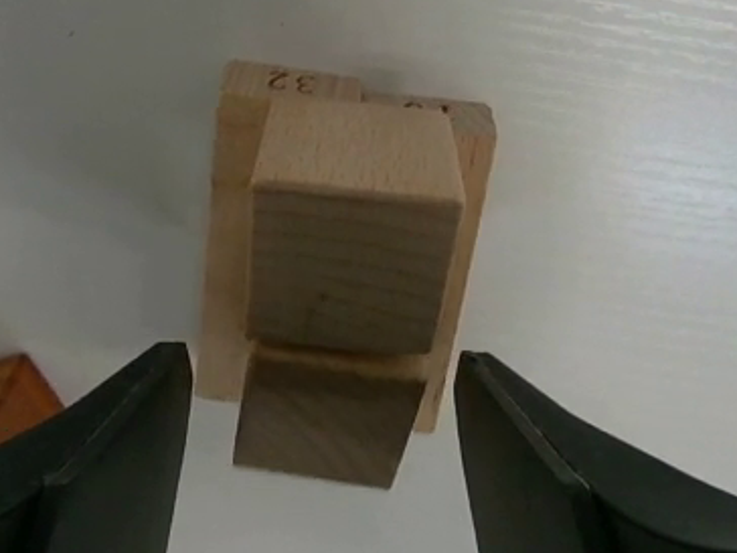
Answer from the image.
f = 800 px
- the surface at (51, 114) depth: 151 mm
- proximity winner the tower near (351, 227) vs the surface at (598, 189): the tower near (351, 227)
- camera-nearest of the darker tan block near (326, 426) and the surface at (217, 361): the darker tan block near (326, 426)
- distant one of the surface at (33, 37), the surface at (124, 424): the surface at (33, 37)
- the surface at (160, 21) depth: 140 mm
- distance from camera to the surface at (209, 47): 143 mm
